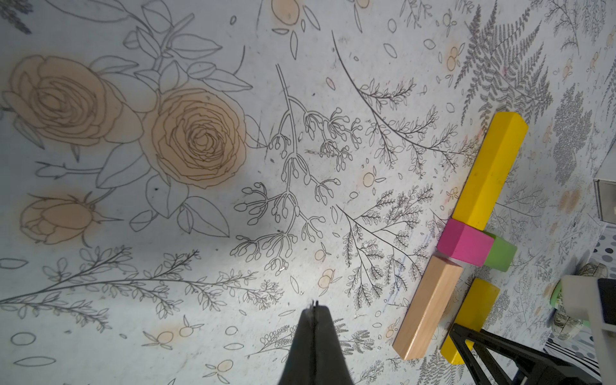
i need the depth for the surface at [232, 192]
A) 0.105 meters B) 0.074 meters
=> A) 0.105 meters
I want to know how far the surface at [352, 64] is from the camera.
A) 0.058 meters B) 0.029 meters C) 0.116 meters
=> C) 0.116 meters
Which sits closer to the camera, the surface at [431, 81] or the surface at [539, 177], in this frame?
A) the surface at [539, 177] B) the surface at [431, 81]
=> B) the surface at [431, 81]
